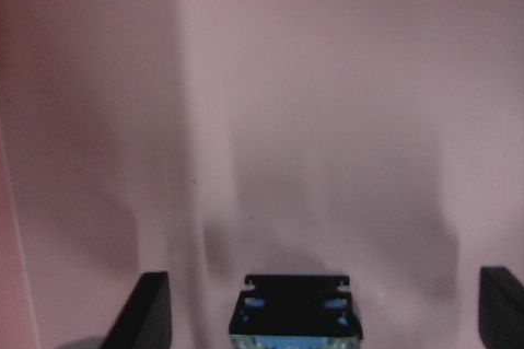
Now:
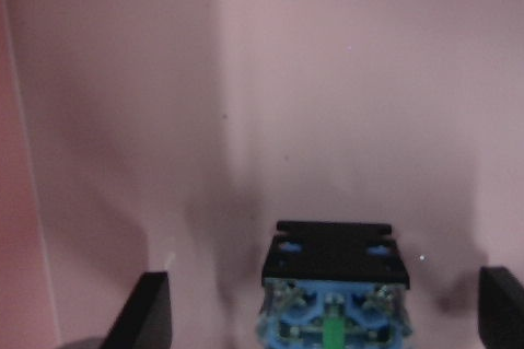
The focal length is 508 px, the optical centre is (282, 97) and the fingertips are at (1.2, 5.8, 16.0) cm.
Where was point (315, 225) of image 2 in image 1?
[280, 279]
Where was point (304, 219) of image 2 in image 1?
[270, 272]
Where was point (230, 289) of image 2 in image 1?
[204, 334]
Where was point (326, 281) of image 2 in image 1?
[284, 337]
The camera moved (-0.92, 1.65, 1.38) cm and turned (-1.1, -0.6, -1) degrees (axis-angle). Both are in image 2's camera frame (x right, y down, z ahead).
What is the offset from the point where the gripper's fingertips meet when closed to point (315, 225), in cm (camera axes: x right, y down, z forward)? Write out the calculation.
Match in image 1: (280, 279)
Lens distortion: small
With the camera's turn undone = (280, 279) rotated by (1.1, 0.6, 1) degrees = (282, 268)
Disparity in y = 268 − 225 = 43 px
Pixels from centre = 268 − 97 = 171 px
Depth = (focal length × move down − pixels from centre × move ahead) / disparity = (508 × 1.65 − 171 × 1.38) / 43 = (838.2 − 235.98) / 43 = 602.22 / 43 = 14.0 cm
Right of the camera = (x − centre x) × depth / focal length = (315 − 282) × 14.0 / 508 = 0.9 cm
Down from the camera = (y − centre y) × depth / focal length = (225 − 97) × 14.0 / 508 = 3.5 cm
From the fingertips = (right, down, depth) − fingertips = (0.9, 3.5, 14.0) − (1.2, 5.8, 16.0) = (-0.3, -2.3, -2.0) cm
Between the fingers? no
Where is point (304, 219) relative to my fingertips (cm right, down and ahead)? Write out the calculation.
Match in image 1: (270, 272)
Lens distortion: small
With the camera's turn undone = (270, 272) rotated by (1.1, 0.6, 1) degrees = (272, 261)
Disparity in y = 261 − 219 = 42 px
Pixels from centre = 261 − 97 = 164 px
Depth = (focal length × move down − pixels from centre × move ahead) / disparity = (508 × 1.65 − 164 × 1.38) / 42 = (838.2 − 226.32) / 42 = 611.88 / 42 = 14.6 cm
Right of the camera = (x − centre x) × depth / focal length = (304 − 282) × 14.6 / 508 = 0.6 cm
Down from the camera = (y − centre y) × depth / focal length = (219 − 97) × 14.6 / 508 = 3.5 cm
From the fingertips = (right, down, depth) − fingertips = (0.6, 3.5, 14.6) − (1.2, 5.8, 16.0) = (-0.6, -2.3, -1.4) cm
Between the fingers? no
